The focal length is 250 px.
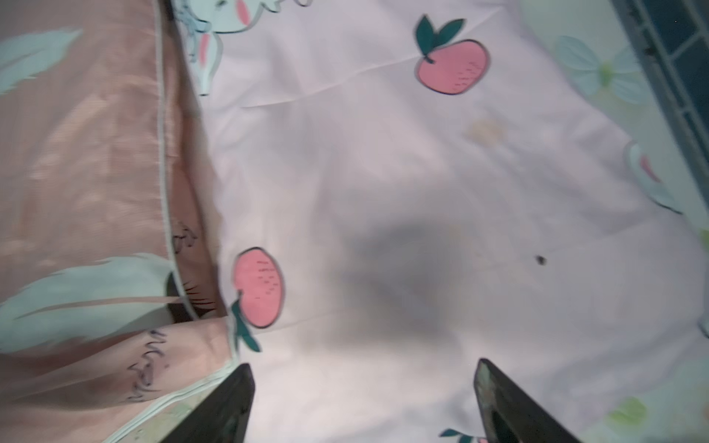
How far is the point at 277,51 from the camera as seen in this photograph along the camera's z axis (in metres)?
0.193

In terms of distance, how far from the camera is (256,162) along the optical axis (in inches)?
6.80

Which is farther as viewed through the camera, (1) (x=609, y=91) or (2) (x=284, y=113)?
(1) (x=609, y=91)

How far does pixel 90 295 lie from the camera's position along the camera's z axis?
227 millimetres

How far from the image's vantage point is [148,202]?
0.809 feet

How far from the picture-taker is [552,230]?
143mm

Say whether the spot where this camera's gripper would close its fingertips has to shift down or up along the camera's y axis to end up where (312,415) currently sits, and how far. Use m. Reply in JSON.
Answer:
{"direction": "down", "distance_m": 0.065}

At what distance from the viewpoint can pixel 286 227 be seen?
6.43 inches

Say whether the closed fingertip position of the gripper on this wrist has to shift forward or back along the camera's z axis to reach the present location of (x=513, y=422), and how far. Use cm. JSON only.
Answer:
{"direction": "back", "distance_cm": 2.5}

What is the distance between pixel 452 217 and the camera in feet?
0.496

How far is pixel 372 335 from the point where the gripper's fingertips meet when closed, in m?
0.057

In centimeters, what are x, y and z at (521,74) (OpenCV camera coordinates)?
(10.7, -9.3, 16.1)

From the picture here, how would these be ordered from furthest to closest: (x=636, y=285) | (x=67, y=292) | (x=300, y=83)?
(x=67, y=292)
(x=300, y=83)
(x=636, y=285)

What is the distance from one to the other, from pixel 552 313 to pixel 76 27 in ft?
1.773

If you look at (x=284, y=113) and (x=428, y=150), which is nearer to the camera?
(x=428, y=150)

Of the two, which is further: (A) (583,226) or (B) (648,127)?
(B) (648,127)

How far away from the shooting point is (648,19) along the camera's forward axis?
30.4 centimetres

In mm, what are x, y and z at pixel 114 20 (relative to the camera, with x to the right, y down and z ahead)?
(-279, -223, 287)

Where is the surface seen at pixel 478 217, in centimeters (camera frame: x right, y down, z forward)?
(7.3, -0.6, 14.9)

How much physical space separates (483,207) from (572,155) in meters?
0.059

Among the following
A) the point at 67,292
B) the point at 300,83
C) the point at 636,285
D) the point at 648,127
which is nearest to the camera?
the point at 636,285

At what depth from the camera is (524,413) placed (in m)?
0.067

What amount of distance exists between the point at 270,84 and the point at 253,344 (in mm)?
175

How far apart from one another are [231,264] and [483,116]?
0.193 meters

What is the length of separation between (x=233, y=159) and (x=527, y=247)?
0.199m

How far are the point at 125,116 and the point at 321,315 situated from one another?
0.298 meters

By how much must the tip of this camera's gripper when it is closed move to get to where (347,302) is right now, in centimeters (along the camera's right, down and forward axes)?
(-0.6, -0.7, 5.9)
